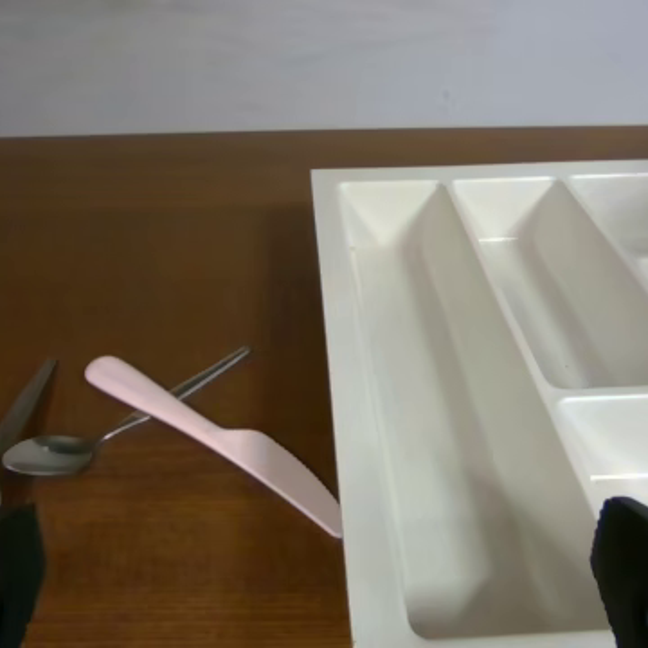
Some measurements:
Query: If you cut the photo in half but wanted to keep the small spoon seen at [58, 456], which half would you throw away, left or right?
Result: right
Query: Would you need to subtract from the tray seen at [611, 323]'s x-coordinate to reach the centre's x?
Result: yes
